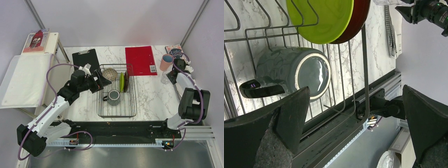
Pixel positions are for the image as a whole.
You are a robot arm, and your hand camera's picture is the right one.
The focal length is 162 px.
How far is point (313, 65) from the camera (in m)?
0.243
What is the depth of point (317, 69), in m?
0.250
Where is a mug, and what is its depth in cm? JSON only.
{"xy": [293, 73], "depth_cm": 21.6}
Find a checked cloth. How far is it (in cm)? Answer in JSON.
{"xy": [389, 32], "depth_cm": 64.8}
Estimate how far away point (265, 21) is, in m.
0.283
